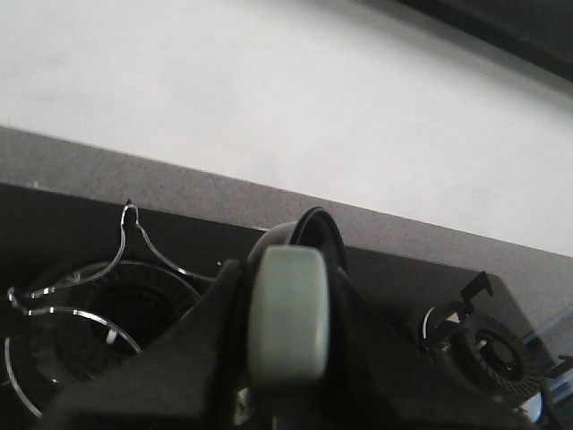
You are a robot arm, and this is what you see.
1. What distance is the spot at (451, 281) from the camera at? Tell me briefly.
About 0.67 m.
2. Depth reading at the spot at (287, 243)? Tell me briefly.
Looks like 0.18 m.
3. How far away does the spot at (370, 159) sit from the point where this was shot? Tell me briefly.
Roughly 0.65 m from the viewpoint.
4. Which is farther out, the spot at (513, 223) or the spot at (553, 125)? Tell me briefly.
The spot at (513, 223), it's more distant.
